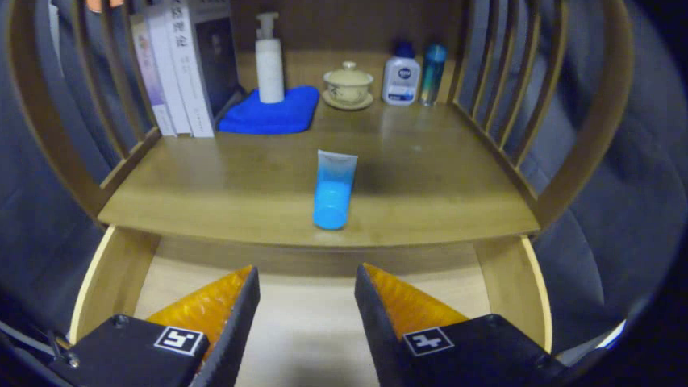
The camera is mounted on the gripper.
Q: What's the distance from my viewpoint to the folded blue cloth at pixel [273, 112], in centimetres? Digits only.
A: 36.8
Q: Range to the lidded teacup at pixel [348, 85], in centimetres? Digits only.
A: 37.5
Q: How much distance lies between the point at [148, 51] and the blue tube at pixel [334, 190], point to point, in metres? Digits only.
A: 0.325
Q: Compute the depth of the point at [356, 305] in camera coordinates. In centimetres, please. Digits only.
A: 29.1
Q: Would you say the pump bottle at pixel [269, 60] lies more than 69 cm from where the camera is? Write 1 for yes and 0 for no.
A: 0
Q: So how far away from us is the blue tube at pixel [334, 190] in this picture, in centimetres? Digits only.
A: 23.5
